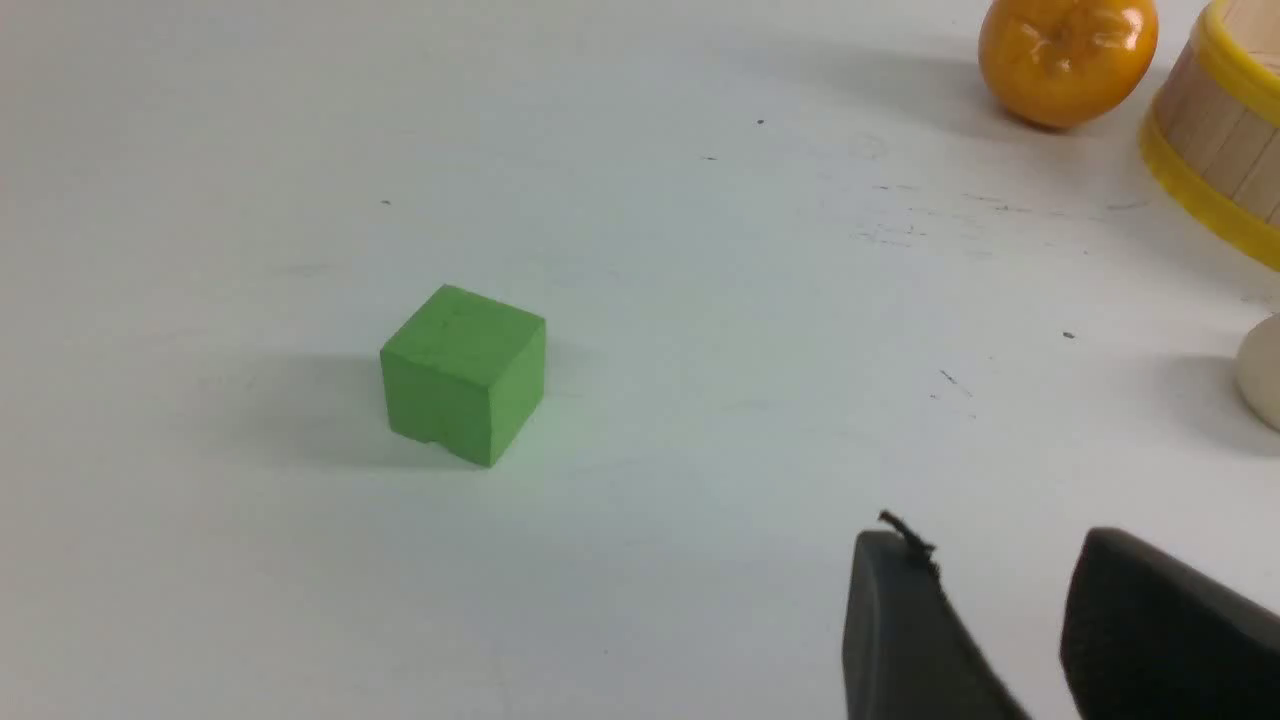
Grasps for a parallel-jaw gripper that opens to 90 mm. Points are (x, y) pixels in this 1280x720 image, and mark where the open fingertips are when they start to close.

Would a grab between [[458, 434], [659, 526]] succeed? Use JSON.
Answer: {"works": false, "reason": "finger_hits_object"}

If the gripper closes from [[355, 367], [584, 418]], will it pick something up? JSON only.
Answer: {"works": true}

